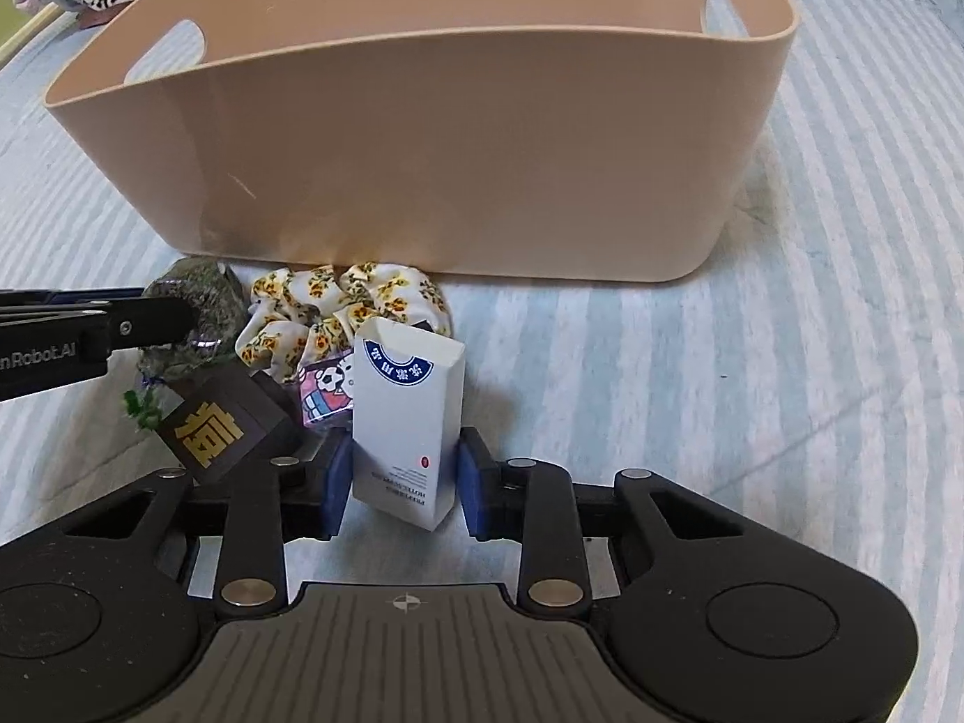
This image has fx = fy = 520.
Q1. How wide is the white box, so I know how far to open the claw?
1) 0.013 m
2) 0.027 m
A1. 2

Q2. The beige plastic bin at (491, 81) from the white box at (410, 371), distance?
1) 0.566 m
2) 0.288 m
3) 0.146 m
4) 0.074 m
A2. 4

